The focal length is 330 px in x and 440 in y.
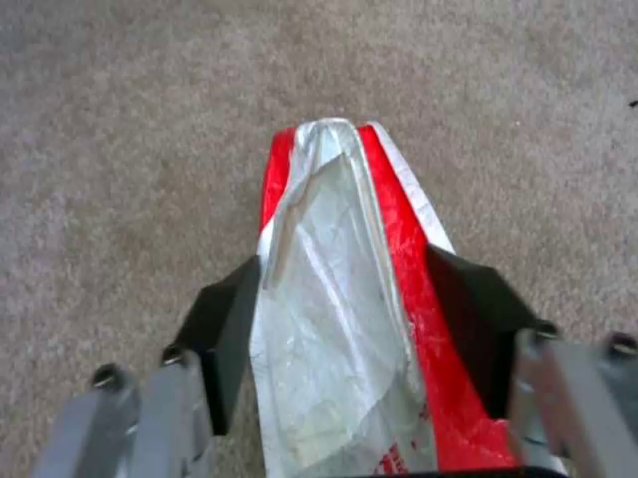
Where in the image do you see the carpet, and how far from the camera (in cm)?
(133,133), 17.9 cm

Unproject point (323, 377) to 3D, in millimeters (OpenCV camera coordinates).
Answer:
(2, 37, 114)

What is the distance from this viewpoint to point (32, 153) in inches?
6.69

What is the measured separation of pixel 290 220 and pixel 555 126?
18.2cm

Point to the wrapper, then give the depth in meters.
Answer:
(346,299), 0.115 meters

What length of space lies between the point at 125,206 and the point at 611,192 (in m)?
0.263

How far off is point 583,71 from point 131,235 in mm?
296

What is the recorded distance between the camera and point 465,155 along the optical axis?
0.620ft

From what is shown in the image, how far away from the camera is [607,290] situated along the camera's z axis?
0.160m

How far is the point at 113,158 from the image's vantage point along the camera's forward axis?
0.564 ft

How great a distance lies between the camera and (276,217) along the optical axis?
13.4 cm

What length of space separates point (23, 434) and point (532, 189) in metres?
0.248

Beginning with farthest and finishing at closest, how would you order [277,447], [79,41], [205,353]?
[79,41] → [277,447] → [205,353]

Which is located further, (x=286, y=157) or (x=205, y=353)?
(x=286, y=157)

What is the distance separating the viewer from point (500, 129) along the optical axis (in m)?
0.199

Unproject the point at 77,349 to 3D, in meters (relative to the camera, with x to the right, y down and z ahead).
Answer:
(-0.099, 0.035, 0.133)

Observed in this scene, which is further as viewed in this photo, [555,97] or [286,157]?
[555,97]

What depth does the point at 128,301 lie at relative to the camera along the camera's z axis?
142mm

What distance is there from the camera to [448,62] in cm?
22.2
